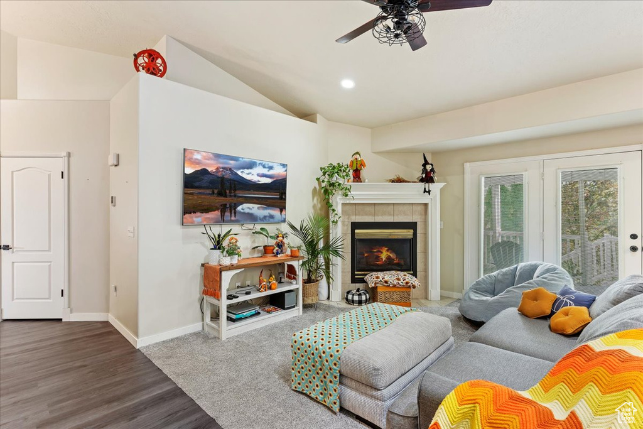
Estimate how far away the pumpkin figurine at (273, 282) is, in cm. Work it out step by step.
Opposite edges: (272, 272), (272, 290)
Real span ≈ 21.2 cm
Apparent span = 290 - 272 = 18 px
Focal length ≈ 310 px
Distance = focal length * real span / apparent span = 310 * 21.2 / 18 = 365.1 cm
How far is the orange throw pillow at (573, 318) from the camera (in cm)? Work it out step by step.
Opposite edges: (549, 320), (591, 320)
Real span ≈ 30.3 cm
Apparent span = 591 - 549 = 42 px
Distance = focal length * real span / apparent span = 310 * 30.3 / 42 = 223.6 cm
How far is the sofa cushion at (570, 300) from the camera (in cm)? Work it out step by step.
Opposite edges: (552, 305), (596, 297)
Real span ≈ 36.3 cm
Apparent span = sqrt((596 - 552)^2 + (305 - 297)^2) = 45 px
Distance = focal length * real span / apparent span = 310 * 36.3 / 45 = 250.1 cm
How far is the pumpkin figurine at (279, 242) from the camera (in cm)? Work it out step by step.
Opposite edges: (281, 231), (279, 256)
Real span ≈ 31.9 cm
Apparent span = sqrt((281 - 279)^2 + (256 - 231)^2) = 25 px
Distance = focal length * real span / apparent span = 310 * 31.9 / 25 = 395.6 cm
